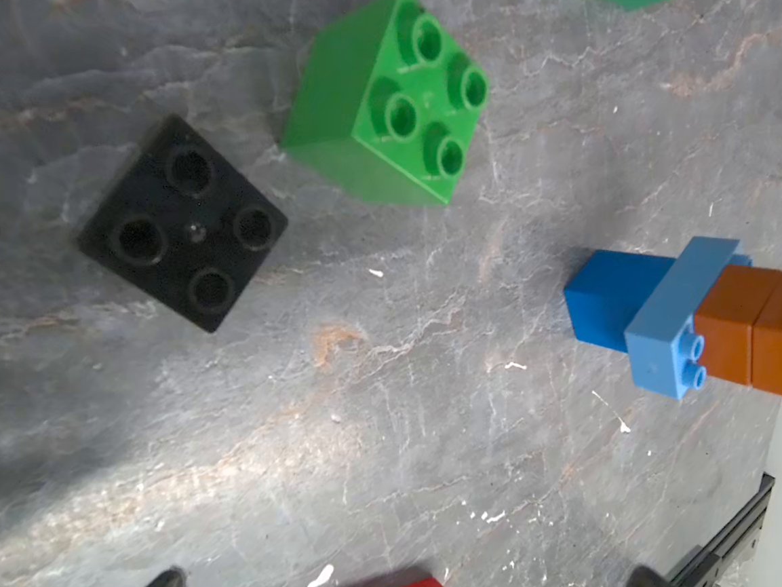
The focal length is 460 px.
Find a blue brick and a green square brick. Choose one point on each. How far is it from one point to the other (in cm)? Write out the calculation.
Blue brick: pixel (666, 347), depth ≈ 17.6 cm
Green square brick: pixel (390, 100), depth ≈ 9.4 cm
Difference in the image plane ≈ 11.6 cm
Depth difference = 17.6 - 9.4 = 8.2 cm
Distance = √(difference in the image plane² + depth difference²) = √(11.6² + 8.2²) = 14.2 cm
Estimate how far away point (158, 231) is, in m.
0.089
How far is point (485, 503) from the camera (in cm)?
21.9
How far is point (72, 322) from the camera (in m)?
0.104
